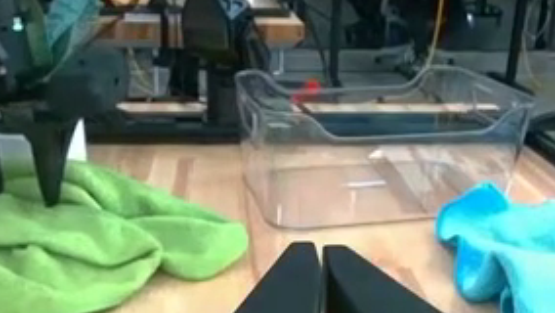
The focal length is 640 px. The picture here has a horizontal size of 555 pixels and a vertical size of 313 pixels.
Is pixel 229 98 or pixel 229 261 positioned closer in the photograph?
pixel 229 261

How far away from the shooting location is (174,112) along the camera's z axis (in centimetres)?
83.2

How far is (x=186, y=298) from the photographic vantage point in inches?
17.43

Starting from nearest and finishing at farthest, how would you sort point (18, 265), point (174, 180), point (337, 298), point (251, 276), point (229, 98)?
point (337, 298) → point (18, 265) → point (251, 276) → point (174, 180) → point (229, 98)

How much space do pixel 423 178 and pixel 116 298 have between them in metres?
0.286

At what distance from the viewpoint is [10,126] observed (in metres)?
0.446

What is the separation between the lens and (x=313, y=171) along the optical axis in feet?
1.769

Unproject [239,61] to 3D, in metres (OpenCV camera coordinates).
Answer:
(-0.044, -0.108, 0.727)

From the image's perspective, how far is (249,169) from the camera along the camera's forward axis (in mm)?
629

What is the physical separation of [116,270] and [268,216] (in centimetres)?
15.8

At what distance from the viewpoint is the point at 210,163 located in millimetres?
707

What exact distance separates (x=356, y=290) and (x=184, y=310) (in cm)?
36.1

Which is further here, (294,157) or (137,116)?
(137,116)

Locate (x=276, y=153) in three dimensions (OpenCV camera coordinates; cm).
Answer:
(-0.1, -0.2, 52.9)

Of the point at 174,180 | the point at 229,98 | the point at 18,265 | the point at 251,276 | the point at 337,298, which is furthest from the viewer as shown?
the point at 229,98

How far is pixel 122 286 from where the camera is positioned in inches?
16.81

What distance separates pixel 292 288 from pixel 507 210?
0.510 meters

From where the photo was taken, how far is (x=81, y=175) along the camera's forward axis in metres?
0.491

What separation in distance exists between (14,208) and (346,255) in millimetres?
401

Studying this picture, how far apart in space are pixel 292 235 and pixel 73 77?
22.5 cm

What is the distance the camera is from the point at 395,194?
0.563 m

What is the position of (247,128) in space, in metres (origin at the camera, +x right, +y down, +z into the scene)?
(-0.029, -0.027, 0.605)

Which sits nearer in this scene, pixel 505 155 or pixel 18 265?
pixel 18 265
